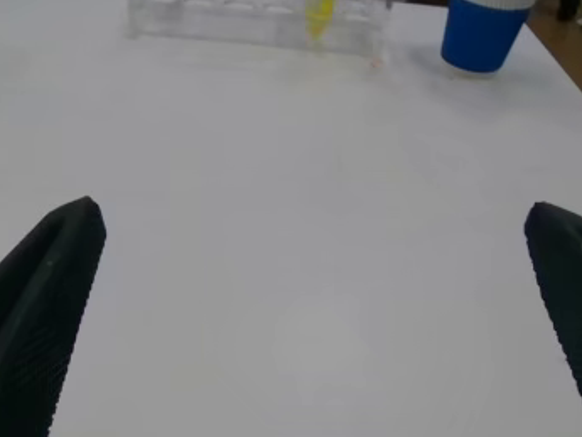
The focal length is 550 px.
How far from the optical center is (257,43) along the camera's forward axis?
52.8cm

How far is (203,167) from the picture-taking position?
0.372 m

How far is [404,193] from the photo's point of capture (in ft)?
1.228

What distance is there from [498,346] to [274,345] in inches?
4.60

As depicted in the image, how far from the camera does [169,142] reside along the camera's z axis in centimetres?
39.1

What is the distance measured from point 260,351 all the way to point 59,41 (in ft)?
1.238

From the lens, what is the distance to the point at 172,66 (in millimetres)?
478

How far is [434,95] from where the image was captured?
1.599 feet

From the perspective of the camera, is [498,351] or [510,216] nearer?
[498,351]

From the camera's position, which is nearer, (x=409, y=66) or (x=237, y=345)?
(x=237, y=345)

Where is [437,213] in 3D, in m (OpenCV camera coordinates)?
(0.096, -0.003, 0.362)

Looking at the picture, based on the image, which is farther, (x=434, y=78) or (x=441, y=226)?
(x=434, y=78)

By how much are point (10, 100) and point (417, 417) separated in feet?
1.196

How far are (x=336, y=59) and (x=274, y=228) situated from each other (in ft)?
0.815

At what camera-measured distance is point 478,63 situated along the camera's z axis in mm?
511

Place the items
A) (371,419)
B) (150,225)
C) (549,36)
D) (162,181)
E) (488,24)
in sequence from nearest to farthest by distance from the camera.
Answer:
(371,419) < (150,225) < (162,181) < (488,24) < (549,36)

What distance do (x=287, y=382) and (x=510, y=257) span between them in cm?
16.8

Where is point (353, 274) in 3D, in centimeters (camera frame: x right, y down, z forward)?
(3.5, 3.2, 31.2)

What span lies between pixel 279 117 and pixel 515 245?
0.648ft

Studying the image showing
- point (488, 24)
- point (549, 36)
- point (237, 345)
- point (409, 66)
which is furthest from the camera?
point (549, 36)

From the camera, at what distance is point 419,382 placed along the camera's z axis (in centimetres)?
26.2

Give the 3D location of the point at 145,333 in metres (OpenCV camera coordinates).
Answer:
(-0.071, 0.057, 0.266)

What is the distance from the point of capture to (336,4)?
1.729 ft
